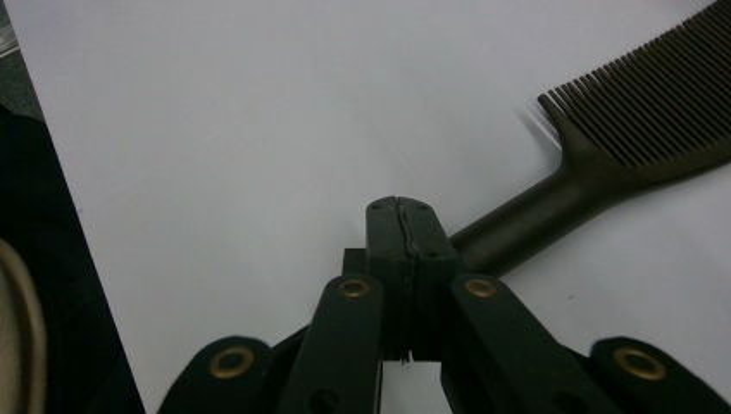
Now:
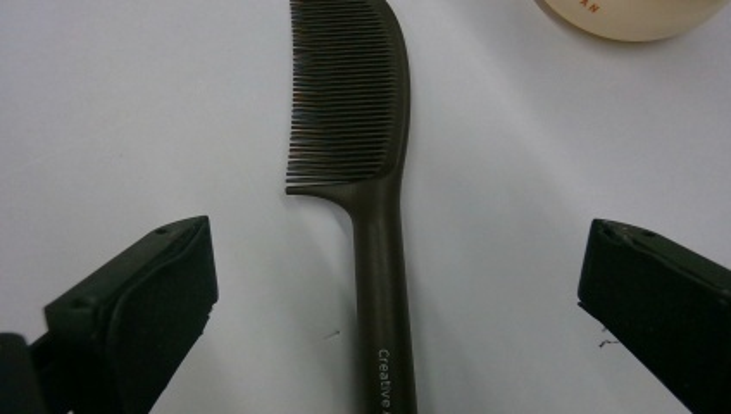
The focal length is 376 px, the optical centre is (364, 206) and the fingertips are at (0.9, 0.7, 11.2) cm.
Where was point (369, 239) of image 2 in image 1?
[555, 191]
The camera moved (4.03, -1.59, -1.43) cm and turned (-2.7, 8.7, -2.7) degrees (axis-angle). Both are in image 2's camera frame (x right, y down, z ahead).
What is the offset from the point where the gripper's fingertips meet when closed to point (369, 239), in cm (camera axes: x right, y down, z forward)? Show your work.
In image 1: (555, 191)
Lens distortion: small
With the camera's turn undone = (555, 191) rotated by (2.7, -8.7, 2.7) degrees = (489, 182)
Parallax in x = 489 − 369 = 120 px
Pixels from centre = 489 − 364 = 125 px
Depth = (focal length × move right − pixels from centre × move ahead) / parallax = (376 × 4.03 − 125 × (-1.43)) / 120 = (1515.28 − (-178.75)) / 120 = 1694.03 / 120 = 14.1 cm
Right of the camera = (x − centre x) × depth / focal length = (369 − 364) × 14.1 / 376 = 0.2 cm
Down from the camera = (y − centre y) × depth / focal length = (239 − 206) × 14.1 / 376 = 1.2 cm
From the fingertips = (right, down, depth) − fingertips = (0.2, 1.2, 14.1) − (0.9, 0.7, 11.2) = (-0.7, 0.5, 2.9) cm
If I closed now, would that point be between the fingertips? no
